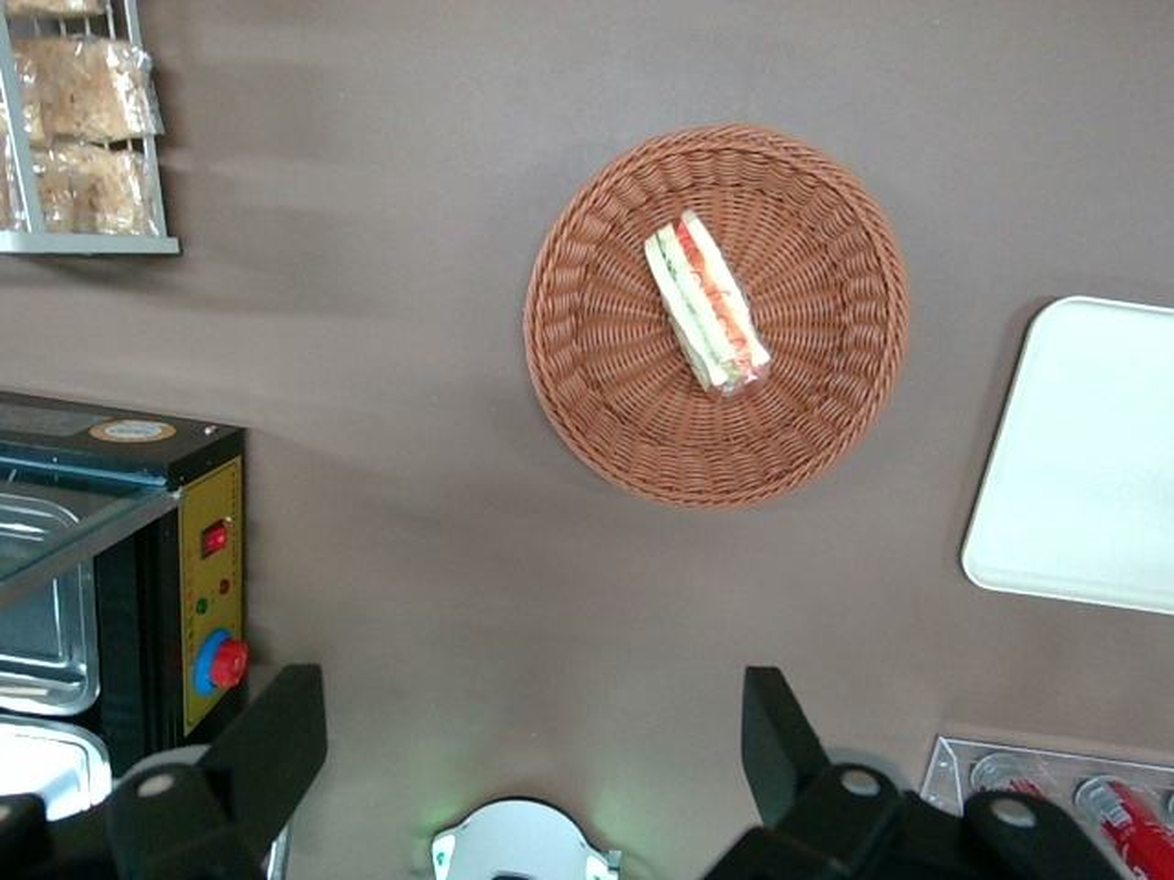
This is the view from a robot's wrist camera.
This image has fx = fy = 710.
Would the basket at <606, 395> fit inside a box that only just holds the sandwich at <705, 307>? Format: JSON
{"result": "no"}
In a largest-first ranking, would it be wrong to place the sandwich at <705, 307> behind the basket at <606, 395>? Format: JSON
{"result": "no"}
